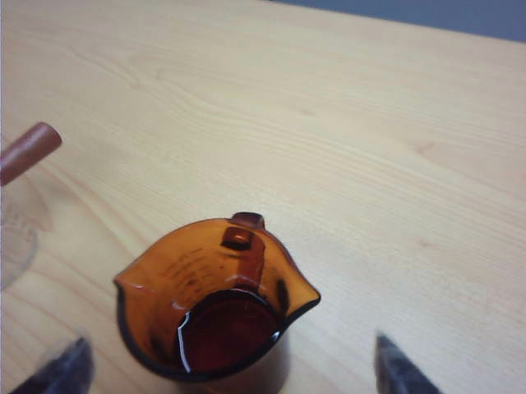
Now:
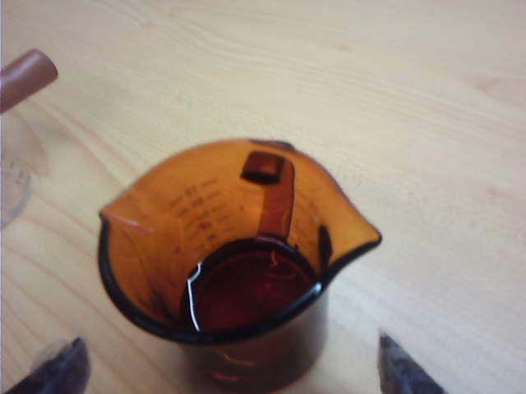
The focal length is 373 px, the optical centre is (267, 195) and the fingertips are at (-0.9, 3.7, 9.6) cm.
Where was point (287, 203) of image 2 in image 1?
[256, 264]
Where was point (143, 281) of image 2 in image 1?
[146, 332]
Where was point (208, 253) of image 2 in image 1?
[194, 303]
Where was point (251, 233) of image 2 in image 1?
[229, 285]
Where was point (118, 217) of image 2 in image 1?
[128, 283]
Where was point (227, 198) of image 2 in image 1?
[210, 260]
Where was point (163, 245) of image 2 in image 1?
[160, 302]
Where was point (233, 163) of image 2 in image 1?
[215, 236]
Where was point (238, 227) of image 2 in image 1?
[218, 281]
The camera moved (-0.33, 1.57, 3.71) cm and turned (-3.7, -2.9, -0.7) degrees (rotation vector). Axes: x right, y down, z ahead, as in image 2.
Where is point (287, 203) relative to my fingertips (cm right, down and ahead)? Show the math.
In image 1: (256, 264)
Lens distortion: small
Without the rotation = (256, 264) rotated by (3.7, 2.9, 0.7) degrees = (274, 239)
Shift in y = 239 - 203 = 36 px
Pixels from centre = 239 - 195 = 44 px
Depth = (focal length × move down - pixels from centre × move ahead) / shift = (373 × 1.57 - 44 × 3.71) / 36 = (585.61 - 163.24) / 36 = 422.37 / 36 = 11.7 cm
Right of the camera = (x - centre x) × depth / focal length = (287 - 267) × 11.7 / 373 = 0.6 cm
Down from the camera = (y - centre y) × depth / focal length = (203 - 195) × 11.7 / 373 = 0.3 cm
From the fingertips = (right, down, depth) - fingertips = (0.6, 0.3, 11.7) - (-0.9, 3.7, 9.6) = (1.5, -3.4, 2.1) cm
Between the fingers? no
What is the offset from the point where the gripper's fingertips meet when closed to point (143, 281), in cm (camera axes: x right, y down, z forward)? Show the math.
In image 1: (146, 332)
Lens distortion: small
Without the rotation = (146, 332) rotated by (3.7, 2.9, 0.7) degrees = (167, 302)
Shift in x = 167 - 143 = 24 px
Pixels from centre = 167 - 267 = -100 px
Depth = (focal length × move right - pixels from centre × move ahead) / shift = (373 × (-0.33) - (-100) × 3.71) / 24 = (-123.09 - (-371)) / 24 = 247.91 / 24 = 10.3 cm
Right of the camera = (x - centre x) × depth / focal length = (143 - 267) × 10.3 / 373 = -3.4 cm
Down from the camera = (y - centre y) × depth / focal length = (281 - 195) × 10.3 / 373 = 2.4 cm
From the fingertips = (right, down, depth) - fingertips = (-3.4, 2.4, 10.3) - (-0.9, 3.7, 9.6) = (-2.5, -1.3, 0.7) cm
Between the fingers? maybe
